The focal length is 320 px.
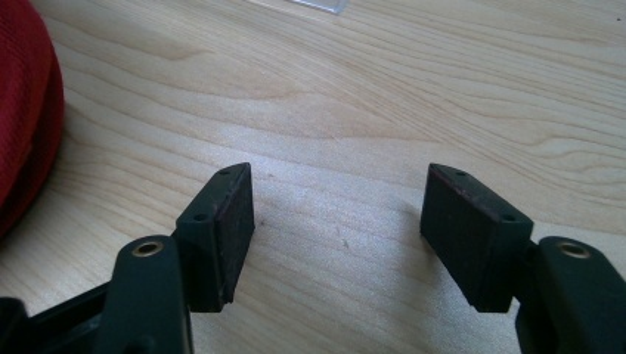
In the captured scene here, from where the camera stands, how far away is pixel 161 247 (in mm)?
64

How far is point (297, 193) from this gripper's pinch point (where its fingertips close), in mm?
15

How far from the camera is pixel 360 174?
4.72 inches

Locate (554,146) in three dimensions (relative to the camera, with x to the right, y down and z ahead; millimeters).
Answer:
(96, -12, 127)

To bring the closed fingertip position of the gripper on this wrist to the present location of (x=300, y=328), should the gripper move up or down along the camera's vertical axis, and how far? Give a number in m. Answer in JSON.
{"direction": "down", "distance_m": 0.038}

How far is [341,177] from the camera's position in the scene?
119 millimetres

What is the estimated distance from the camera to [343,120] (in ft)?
0.433

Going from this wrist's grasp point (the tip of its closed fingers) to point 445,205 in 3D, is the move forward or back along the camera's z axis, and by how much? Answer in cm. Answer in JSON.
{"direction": "back", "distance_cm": 2.8}

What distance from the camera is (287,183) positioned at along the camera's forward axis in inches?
4.64

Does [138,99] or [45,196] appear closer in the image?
[45,196]

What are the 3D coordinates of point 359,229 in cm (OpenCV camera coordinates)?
(1.6, 1.8, 11.0)

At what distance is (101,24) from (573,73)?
228 millimetres

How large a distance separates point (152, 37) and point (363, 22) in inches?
4.11

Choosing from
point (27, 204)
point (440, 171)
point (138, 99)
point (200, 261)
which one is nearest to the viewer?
point (200, 261)

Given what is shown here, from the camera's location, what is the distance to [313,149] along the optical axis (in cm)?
12.5

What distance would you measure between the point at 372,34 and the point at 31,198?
0.514 feet

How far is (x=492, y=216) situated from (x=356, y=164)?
60mm

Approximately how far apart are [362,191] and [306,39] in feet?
0.276

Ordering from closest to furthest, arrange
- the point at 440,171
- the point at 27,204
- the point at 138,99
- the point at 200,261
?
the point at 200,261
the point at 440,171
the point at 27,204
the point at 138,99

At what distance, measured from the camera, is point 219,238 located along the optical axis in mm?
68

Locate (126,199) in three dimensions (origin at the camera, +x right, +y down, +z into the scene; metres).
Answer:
(-0.067, 0.008, 0.114)

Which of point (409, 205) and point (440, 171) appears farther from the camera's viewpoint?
point (409, 205)

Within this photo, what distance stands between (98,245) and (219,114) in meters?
0.065

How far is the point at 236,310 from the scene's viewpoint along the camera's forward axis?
0.097m

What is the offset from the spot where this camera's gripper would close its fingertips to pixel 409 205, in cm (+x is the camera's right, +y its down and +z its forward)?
(2.6, 0.4, 0.2)

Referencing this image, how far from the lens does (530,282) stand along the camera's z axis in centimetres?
6.5

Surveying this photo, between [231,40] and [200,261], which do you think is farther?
[231,40]
